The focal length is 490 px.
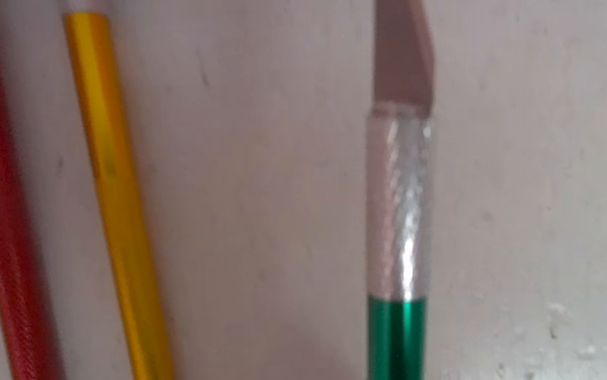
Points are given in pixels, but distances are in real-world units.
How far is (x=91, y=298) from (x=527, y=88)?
9.9 cm

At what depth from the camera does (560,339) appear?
0.101 metres

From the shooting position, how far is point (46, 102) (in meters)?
0.109

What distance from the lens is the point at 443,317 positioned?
0.103m

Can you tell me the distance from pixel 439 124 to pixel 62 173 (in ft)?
0.251

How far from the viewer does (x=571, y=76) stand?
9.8cm

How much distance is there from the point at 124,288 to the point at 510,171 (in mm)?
82

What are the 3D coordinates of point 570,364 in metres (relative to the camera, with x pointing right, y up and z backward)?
(0.061, -0.037, -0.101)

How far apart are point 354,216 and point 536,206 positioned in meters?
0.039

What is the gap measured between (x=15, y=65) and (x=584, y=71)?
4.41 inches

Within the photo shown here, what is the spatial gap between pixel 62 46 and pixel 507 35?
8.7cm

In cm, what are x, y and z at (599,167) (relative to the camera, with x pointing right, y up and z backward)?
(6.3, 0.5, -9.8)

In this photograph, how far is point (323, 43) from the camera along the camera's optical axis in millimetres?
103

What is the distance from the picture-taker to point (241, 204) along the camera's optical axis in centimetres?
10.6

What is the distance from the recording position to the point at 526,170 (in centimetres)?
10.0

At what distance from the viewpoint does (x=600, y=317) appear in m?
0.100

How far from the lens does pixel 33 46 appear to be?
0.356 feet

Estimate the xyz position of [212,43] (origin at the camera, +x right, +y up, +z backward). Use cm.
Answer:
(-1.6, 2.6, -10.5)
